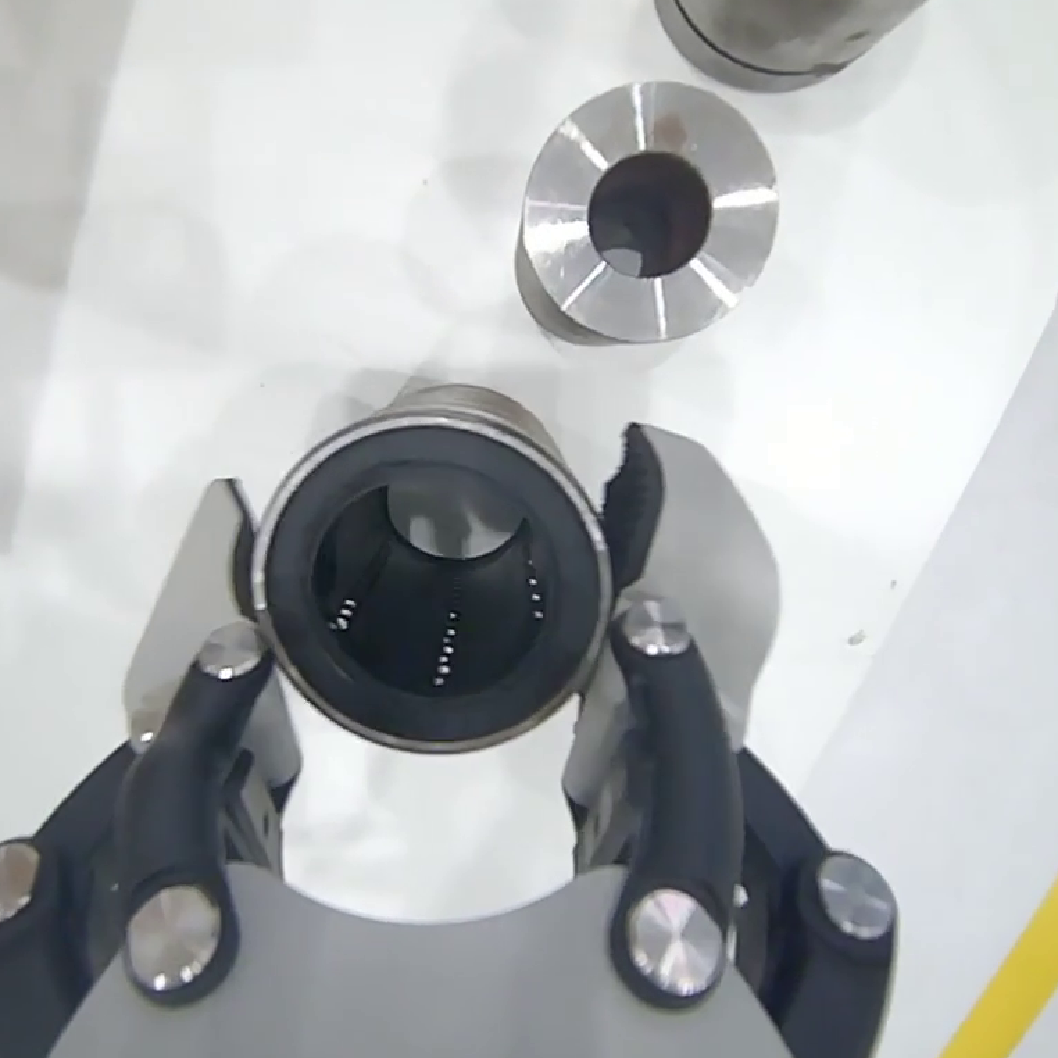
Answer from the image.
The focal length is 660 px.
1. Find the true width of the short steel bushing.
about 3.8 centimetres
2. What's the distance from my viewpoint to the short steel bushing?
about 10.2 centimetres
